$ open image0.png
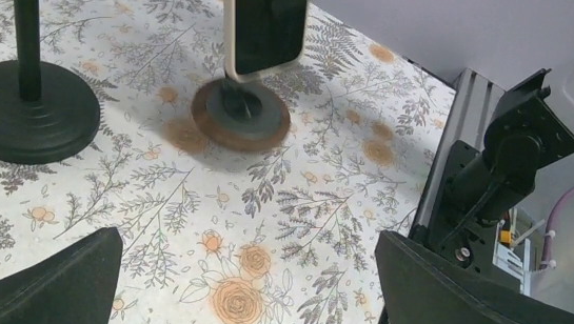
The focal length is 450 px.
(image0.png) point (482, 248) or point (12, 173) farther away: point (482, 248)
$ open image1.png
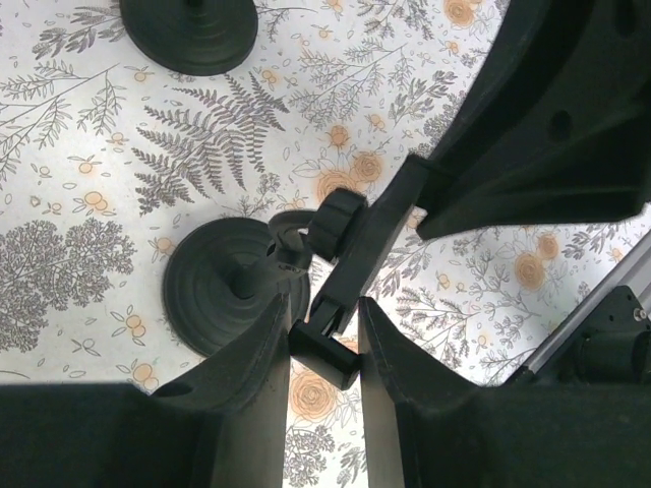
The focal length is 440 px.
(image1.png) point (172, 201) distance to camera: 34.2 cm
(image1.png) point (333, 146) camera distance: 40.0 cm
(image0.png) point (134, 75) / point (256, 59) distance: 16.4 cm
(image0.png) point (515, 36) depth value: 70.0 cm
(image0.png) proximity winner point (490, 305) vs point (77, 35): point (490, 305)
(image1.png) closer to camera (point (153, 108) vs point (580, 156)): point (580, 156)
